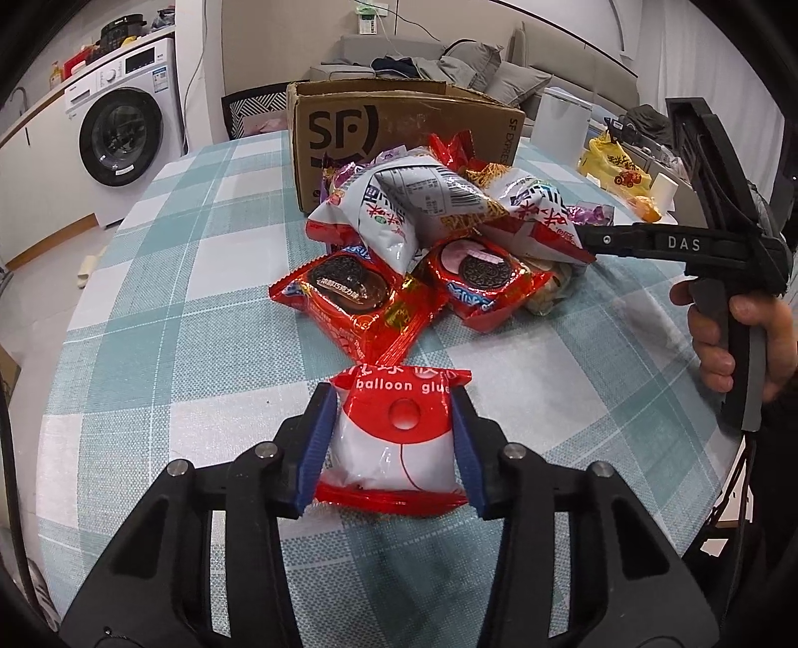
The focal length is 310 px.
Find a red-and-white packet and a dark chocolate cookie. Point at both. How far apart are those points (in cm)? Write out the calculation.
Red-and-white packet: at (392, 446), depth ≈ 9.9 cm
Dark chocolate cookie: at (483, 275), depth ≈ 19.2 cm
Difference in the image plane ≈ 9.2 cm
Depth difference = 19.2 - 9.9 = 9.3 cm
Distance = √(difference in the image plane² + depth difference²) = √(9.2² + 9.3²) = 13.1 cm
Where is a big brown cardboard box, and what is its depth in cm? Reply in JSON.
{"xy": [353, 120], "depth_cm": 23.2}
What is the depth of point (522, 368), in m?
0.189
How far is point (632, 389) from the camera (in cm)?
17.6
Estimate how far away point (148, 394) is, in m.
0.152
